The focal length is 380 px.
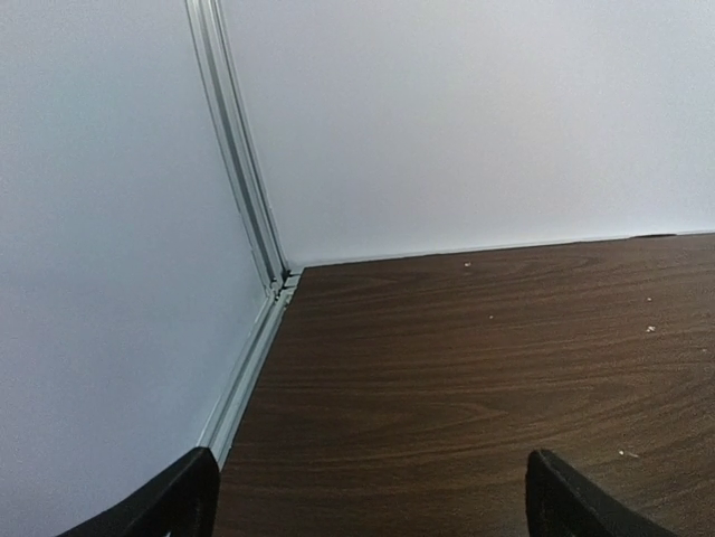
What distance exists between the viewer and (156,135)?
0.28 meters

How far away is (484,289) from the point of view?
1.228 ft

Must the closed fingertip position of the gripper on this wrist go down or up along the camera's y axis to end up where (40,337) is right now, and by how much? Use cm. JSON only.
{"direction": "up", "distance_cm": 2.0}

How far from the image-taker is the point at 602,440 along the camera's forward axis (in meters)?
0.20

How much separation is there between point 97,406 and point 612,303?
0.43m

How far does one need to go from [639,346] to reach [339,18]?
446mm

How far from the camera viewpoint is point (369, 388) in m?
0.29

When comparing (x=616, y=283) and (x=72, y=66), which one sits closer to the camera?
(x=72, y=66)

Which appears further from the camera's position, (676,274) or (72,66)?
(676,274)

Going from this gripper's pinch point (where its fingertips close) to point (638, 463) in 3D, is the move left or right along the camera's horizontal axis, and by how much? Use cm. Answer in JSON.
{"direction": "right", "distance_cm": 17.3}

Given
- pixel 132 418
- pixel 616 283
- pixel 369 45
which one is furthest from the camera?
pixel 369 45

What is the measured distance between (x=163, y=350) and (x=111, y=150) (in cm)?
16.2

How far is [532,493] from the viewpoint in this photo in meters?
0.09

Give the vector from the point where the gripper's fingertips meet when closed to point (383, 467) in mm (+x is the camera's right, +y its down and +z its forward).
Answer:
(10, 70, 132)

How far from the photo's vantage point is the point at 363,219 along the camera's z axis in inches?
18.58

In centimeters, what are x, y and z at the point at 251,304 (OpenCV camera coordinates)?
(-13.7, 3.0, 43.2)

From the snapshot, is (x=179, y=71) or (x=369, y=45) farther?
(x=369, y=45)

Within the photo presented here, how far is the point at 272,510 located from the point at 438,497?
4.18 inches

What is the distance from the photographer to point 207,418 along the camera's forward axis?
0.29 m

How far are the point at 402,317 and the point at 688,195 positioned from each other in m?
0.45

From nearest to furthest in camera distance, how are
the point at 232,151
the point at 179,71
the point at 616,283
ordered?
the point at 179,71
the point at 616,283
the point at 232,151

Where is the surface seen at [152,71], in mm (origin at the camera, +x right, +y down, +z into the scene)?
(-198, -192, 272)

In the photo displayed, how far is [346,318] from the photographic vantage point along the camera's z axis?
374 mm

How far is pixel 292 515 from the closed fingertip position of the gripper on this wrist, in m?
0.15

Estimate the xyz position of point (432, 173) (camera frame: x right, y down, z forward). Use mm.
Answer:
(78, -126, 433)

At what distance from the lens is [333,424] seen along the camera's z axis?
26.3 cm

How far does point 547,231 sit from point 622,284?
0.13 meters
